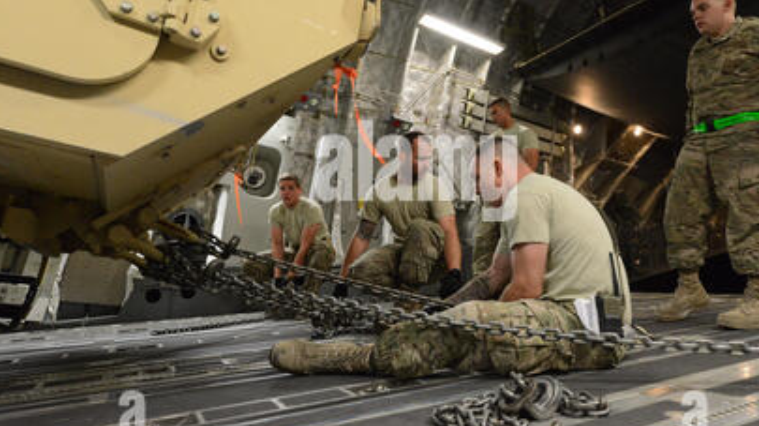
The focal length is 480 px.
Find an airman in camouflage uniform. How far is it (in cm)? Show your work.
Pixel: (518, 274)
Edges: (293, 372), (604, 229)
Span in pixels = √((604 − 293)² + (372 − 229)²) = 342 px
Physical span ≈ 102.2 cm
Distance = focal length × physical span / span in pixels = 480 × 102.2 / 342 = 143.4 cm
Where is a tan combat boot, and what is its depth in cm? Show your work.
Pixel: (321, 357)
Edges: (270, 357), (368, 357)
Span in pixels = 368 − 270 = 98 px
Physical span ≈ 29.5 cm
Distance = focal length × physical span / span in pixels = 480 × 29.5 / 98 = 144.5 cm
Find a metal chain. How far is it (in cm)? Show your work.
Pixel: (520, 413)
Edges: (431, 415), (608, 411)
Span in pixels = √((608 − 431)² + (415 − 411)²) = 177 px
Physical span ≈ 37.8 cm
Distance = focal length × physical span / span in pixels = 480 × 37.8 / 177 = 102.5 cm
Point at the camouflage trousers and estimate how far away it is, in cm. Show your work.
Pixel: (488, 348)
Edges: (373, 349), (623, 348)
Span in pixels = √((623 − 373)² + (349 − 348)²) = 250 px
Physical span ≈ 70.8 cm
Distance = focal length × physical span / span in pixels = 480 × 70.8 / 250 = 135.9 cm
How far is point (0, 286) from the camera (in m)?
1.58
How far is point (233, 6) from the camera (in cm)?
107.3
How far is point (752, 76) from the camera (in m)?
2.07
